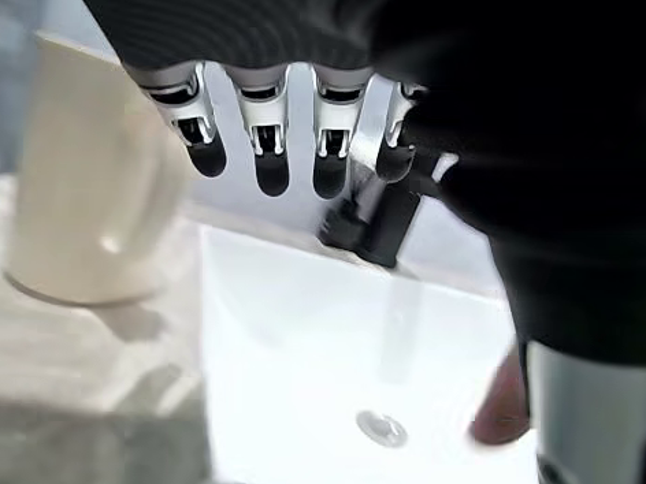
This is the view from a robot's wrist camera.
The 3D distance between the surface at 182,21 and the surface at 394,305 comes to 45.8 centimetres.
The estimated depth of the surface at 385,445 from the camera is 42.1 centimetres.
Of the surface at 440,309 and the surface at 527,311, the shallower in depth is the surface at 527,311.
